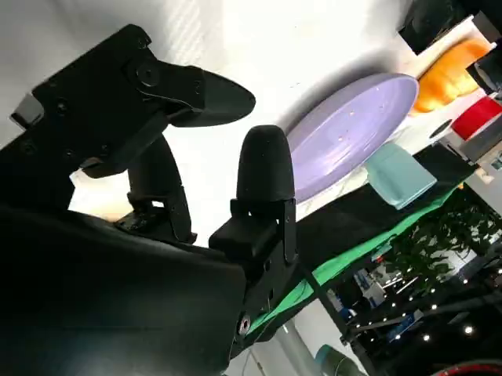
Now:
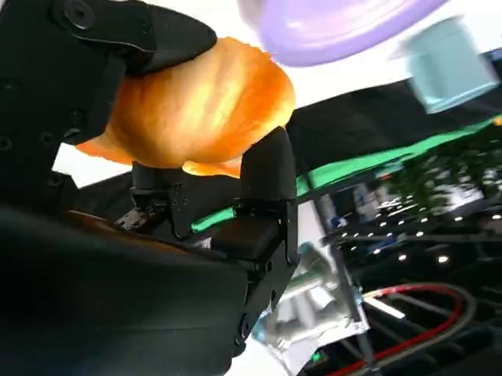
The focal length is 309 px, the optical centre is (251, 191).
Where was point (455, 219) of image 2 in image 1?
[462, 283]
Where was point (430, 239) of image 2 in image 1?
[447, 310]
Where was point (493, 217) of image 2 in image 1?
[498, 272]
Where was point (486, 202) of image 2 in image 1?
[484, 259]
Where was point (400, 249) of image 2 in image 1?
[421, 329]
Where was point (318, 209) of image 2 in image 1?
[330, 308]
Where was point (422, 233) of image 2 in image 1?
[436, 305]
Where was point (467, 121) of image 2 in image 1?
[433, 197]
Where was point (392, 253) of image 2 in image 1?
[415, 335]
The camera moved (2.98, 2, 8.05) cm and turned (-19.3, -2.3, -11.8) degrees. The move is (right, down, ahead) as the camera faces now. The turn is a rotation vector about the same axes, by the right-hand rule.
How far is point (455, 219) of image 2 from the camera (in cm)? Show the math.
Same point in image 1: (462, 283)
Lens distortion: small
Corrected for the turn = (462, 283) rotated by (19.3, 2.3, 11.8) degrees = (454, 218)
Parallax in x = 454 - 455 = -1 px, too small to triangulate
Depth ≈ 443.4 cm
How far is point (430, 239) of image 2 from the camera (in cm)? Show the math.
Same point in image 1: (447, 310)
Lens distortion: small
Corrected for the turn = (447, 310) rotated by (19.3, 2.3, 11.8) degrees = (430, 238)
Parallax in y = 238 - 239 = -1 px, too small to triangulate
Depth ≈ 454.9 cm
